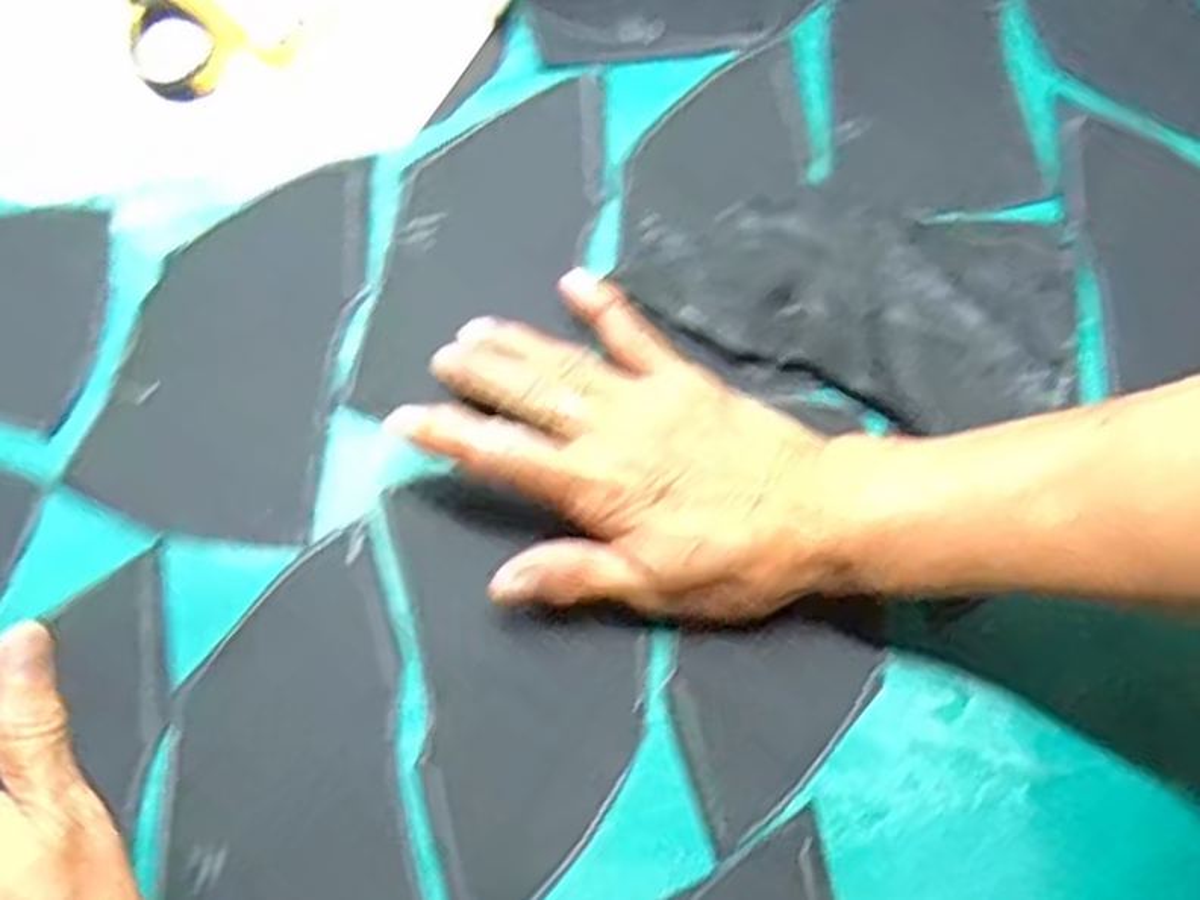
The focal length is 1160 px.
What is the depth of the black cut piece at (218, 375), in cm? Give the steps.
Edges: (328, 167), (245, 543)
Physical size ≈ 15.3 cm
Size in the image = sqrt((328 - 245)^2 + (543 - 167)^2) = 385 px
Distance from the camera = focal length * physical size / size in the image = 1160 * 15.3 / 385 = 46.1 cm
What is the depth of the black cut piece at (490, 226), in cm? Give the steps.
Edges: (595, 84), (354, 408)
Physical size ≈ 17.0 cm
Size in the image = sqrt((595 - 354)^2 + (408 - 84)^2) = 404 px
Distance from the camera = focal length * physical size / size in the image = 1160 * 17.0 / 404 = 48.8 cm
